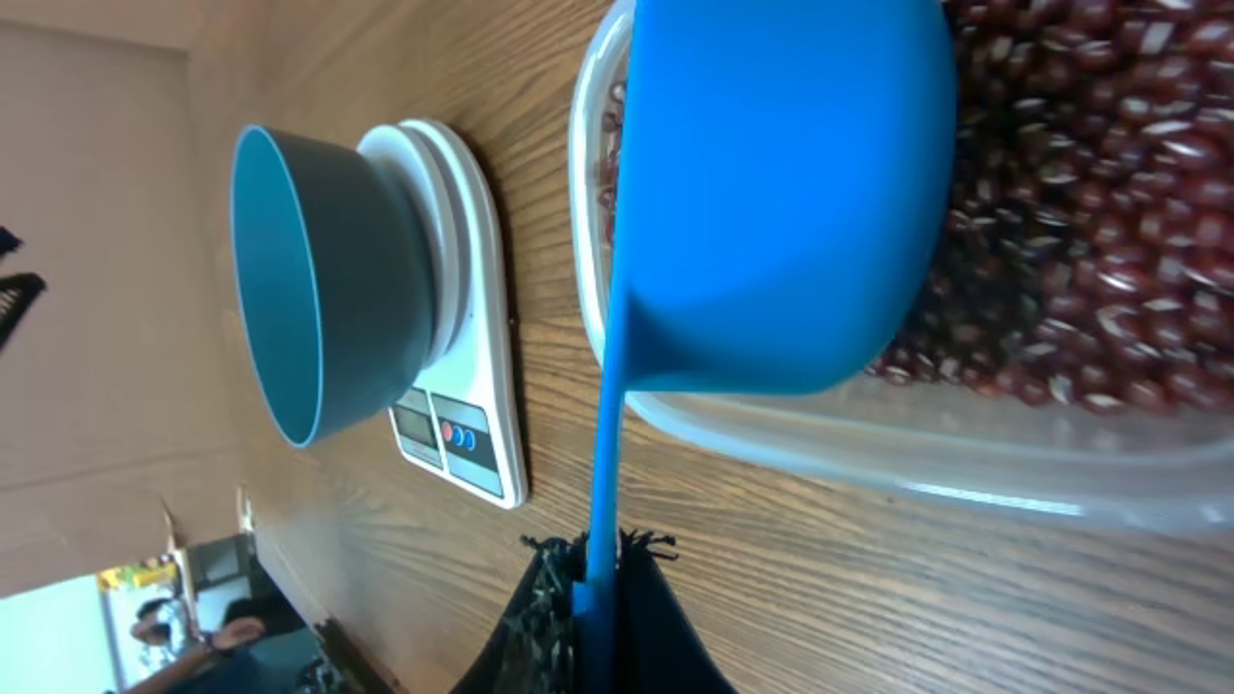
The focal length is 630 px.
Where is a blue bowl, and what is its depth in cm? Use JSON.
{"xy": [328, 232], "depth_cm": 26.9}
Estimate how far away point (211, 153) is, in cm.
89.5
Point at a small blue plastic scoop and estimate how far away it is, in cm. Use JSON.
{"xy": [791, 132], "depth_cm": 9.6}
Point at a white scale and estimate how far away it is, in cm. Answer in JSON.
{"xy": [456, 413], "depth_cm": 36.8}
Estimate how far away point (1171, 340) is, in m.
0.11
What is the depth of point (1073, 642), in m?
0.16
